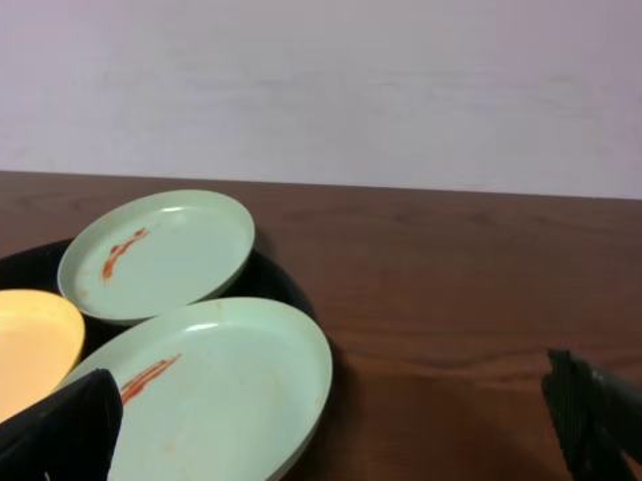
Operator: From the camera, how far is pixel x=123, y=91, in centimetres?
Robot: Roughly 60.4 centimetres
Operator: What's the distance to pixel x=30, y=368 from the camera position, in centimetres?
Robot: Roughly 32.1 centimetres
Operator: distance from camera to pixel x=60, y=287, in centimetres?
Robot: Roughly 37.8 centimetres
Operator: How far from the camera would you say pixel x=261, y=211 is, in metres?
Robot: Roughly 0.554 metres
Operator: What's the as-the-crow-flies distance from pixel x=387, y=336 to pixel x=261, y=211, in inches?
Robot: Roughly 10.5 inches
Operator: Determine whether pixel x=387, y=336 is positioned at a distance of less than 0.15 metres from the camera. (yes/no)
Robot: No
